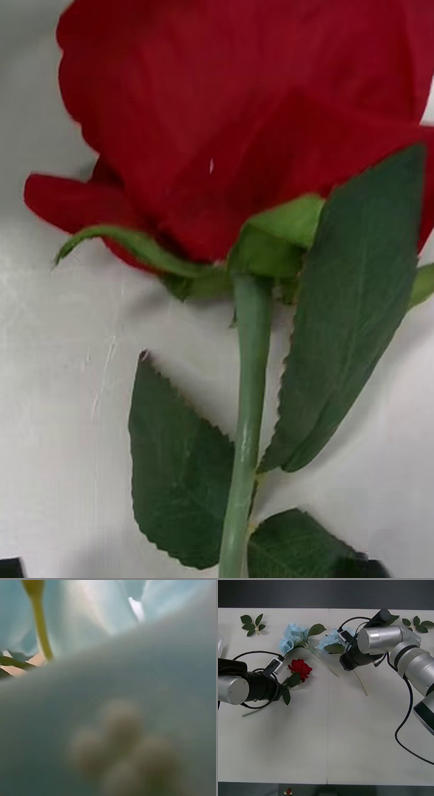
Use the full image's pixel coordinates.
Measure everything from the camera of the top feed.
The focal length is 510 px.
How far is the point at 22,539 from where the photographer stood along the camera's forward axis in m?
0.12

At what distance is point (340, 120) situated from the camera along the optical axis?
8.0 cm

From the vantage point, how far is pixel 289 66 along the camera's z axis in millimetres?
86

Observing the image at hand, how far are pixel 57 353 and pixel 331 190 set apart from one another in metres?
0.08

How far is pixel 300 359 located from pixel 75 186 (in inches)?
2.40

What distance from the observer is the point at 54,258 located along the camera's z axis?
5.35 inches

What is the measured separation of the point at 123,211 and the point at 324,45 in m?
0.05

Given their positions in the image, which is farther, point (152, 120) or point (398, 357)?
point (398, 357)

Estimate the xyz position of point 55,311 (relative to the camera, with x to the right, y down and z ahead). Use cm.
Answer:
(-4.3, 0.6, 13.3)

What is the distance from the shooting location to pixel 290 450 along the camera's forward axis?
10.7 cm

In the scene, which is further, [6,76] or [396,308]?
[6,76]

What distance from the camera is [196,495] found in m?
0.12

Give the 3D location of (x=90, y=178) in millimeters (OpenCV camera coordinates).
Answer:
(-35, -30, 138)

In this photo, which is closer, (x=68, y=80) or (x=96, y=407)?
(x=68, y=80)

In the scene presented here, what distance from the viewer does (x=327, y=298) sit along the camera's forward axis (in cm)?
9.2

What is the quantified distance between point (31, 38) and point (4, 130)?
0.03 metres

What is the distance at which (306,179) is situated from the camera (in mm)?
86
